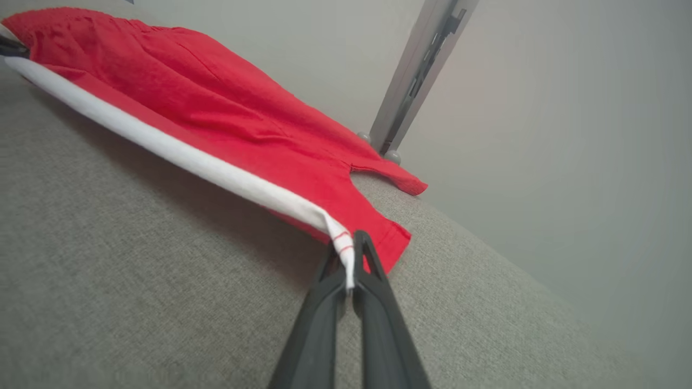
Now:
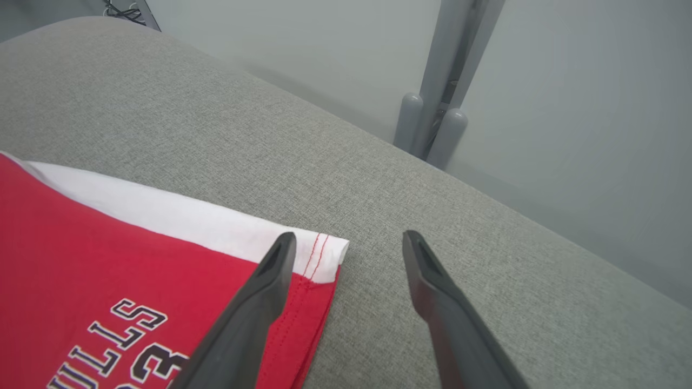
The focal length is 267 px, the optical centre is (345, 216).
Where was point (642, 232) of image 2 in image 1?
[526, 259]
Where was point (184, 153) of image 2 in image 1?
hidden
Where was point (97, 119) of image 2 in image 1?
hidden
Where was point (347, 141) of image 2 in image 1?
hidden
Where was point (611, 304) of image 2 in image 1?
[500, 255]
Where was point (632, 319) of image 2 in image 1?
[512, 265]
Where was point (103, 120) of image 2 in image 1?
hidden
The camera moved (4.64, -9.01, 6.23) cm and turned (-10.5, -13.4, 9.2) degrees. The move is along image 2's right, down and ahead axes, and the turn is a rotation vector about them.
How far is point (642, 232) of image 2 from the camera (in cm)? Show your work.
Same point in image 1: (526, 259)
Lens distortion: too large to triangulate
Estimated depth ≈ 35.2 cm
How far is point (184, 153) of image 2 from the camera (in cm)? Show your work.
Same point in image 1: hidden, so can't triangulate
Estimated depth ≈ 19.7 cm
